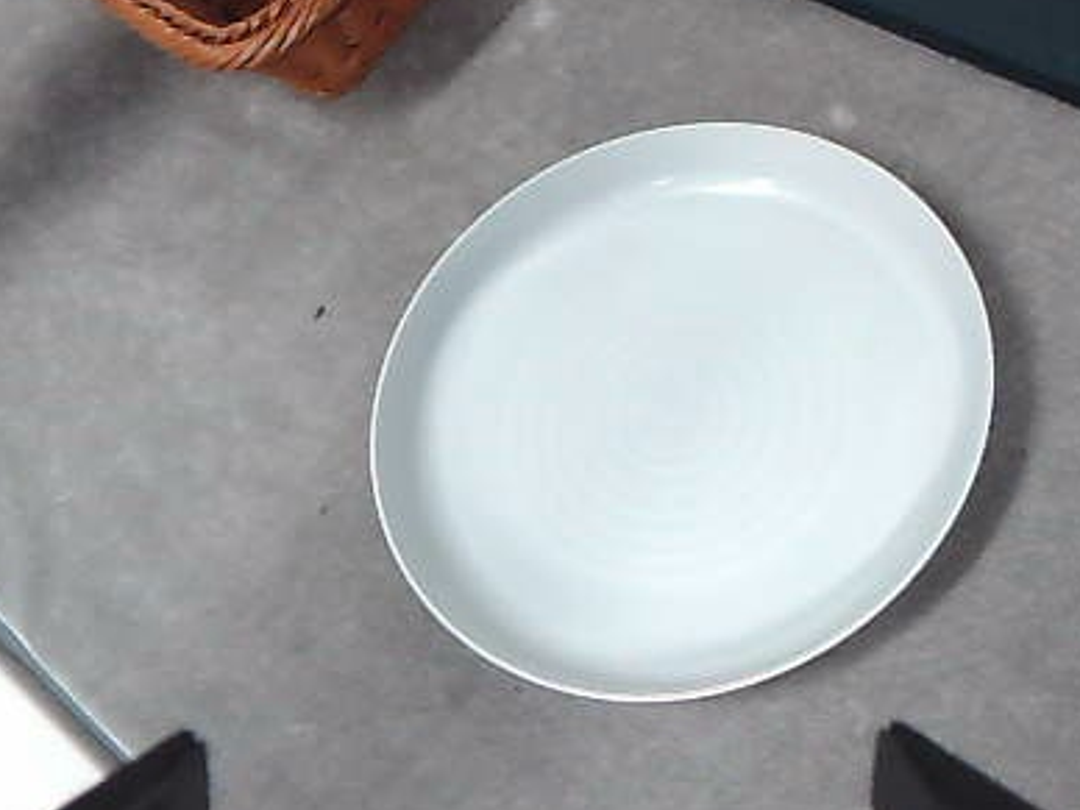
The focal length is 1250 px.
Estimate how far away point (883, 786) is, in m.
0.12
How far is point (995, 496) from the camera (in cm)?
34.1
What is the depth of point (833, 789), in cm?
32.6
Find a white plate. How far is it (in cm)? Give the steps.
Position in the image: (688, 385)
Endpoints: (395, 555), (968, 269)
Size in pixels = √((968 - 395)² + (555 - 269)²) = 640 px
Actual size ≈ 18.5 cm
Depth = focal length × actual size / size in pixels = 1250 × 18.5 / 640 = 36.1 cm
